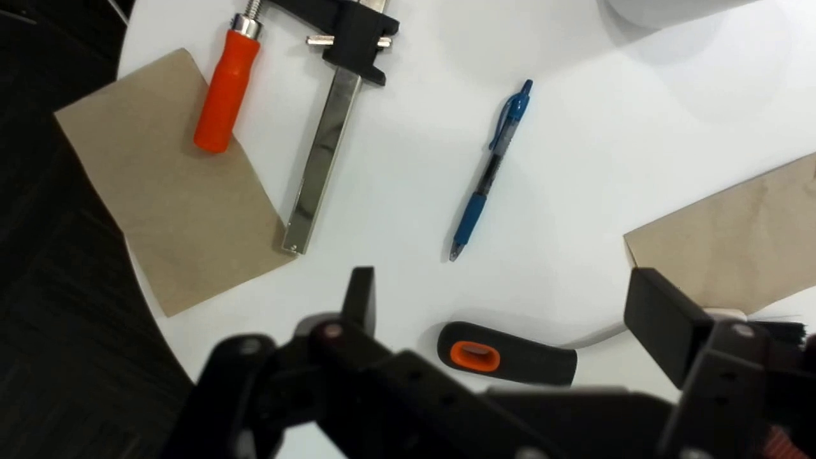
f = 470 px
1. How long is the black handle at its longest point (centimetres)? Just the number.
10.3
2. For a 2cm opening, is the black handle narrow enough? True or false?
False
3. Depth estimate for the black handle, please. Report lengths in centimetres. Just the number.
34.3
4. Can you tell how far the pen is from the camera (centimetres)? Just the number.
32.8
